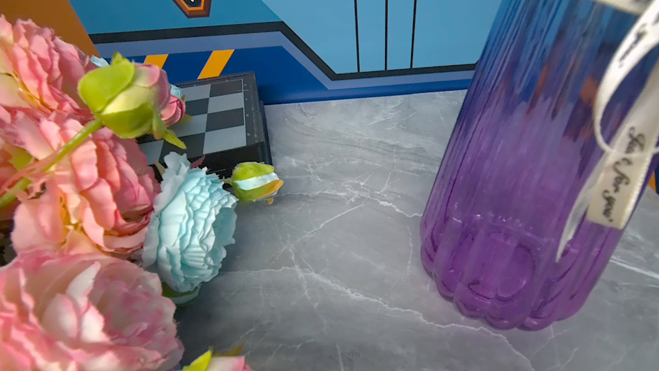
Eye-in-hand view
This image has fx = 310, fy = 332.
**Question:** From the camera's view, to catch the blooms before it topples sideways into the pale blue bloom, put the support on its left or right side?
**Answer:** Right.

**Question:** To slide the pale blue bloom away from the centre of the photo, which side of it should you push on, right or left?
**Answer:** Right.

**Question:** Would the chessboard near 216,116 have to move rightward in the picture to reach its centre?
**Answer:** Yes.

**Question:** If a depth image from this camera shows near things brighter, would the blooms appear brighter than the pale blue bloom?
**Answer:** Yes.

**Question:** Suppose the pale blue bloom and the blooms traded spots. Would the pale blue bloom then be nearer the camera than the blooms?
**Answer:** Yes.

